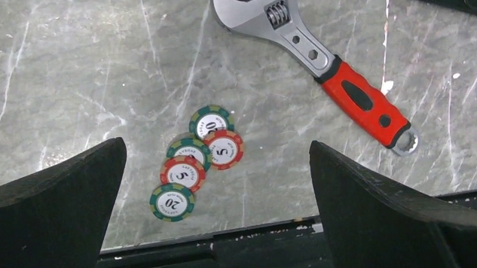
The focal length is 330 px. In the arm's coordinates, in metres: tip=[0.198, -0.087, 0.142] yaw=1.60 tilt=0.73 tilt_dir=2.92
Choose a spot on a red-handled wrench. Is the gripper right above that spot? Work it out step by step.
Red-handled wrench: pixel (255, 13)
Spot straight below the gripper: (186, 101)
Error right in the image: about 0.052 m
Error up in the image: about 0.073 m
Image right, in the arm's axes = (cos(yaw), sin(yaw)) = (cos(1.60), sin(1.60)) = (-0.029, 1.000)
Image up, in the arm's axes = (-sin(yaw), cos(yaw)) = (-1.000, -0.029)
Move = error right * image right + error up * image up = 0.052 * (-0.029, 1.000) + 0.073 * (-1.000, -0.029) = (-0.075, 0.050) m
New position = tip + move = (0.198, -0.087) + (-0.075, 0.050) = (0.123, -0.037) m
Length of the move = sqrt((-0.075)^2 + 0.050^2) = 0.090 m
Lined up (within 0.02 m)? 0.090 >= 0.02, so no
